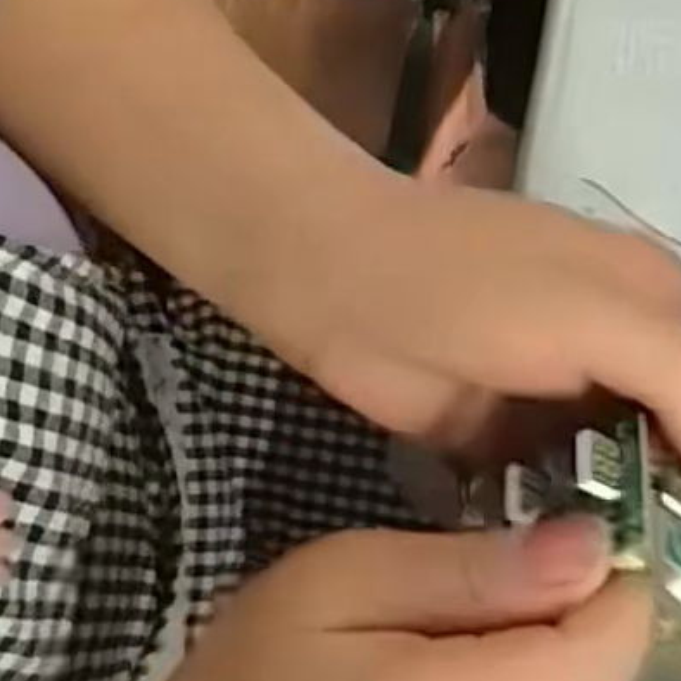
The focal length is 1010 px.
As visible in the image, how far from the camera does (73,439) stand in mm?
268

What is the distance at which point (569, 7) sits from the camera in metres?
0.362

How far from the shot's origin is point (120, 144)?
27.7cm

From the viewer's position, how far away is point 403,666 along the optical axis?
0.205 metres

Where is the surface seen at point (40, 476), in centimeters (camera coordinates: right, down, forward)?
(-7.4, 3.3, 25.7)

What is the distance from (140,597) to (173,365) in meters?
0.098

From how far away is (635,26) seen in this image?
35.6cm

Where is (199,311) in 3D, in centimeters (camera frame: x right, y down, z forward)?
(-6.5, -1.4, 47.3)

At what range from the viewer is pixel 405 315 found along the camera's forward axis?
22.5 centimetres

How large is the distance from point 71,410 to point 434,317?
10.4cm

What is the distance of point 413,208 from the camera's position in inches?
8.91

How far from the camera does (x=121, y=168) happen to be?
0.279m

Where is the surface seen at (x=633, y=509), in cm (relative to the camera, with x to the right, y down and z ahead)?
(6.0, 3.4, 20.6)

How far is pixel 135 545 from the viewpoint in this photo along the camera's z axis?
0.391 metres
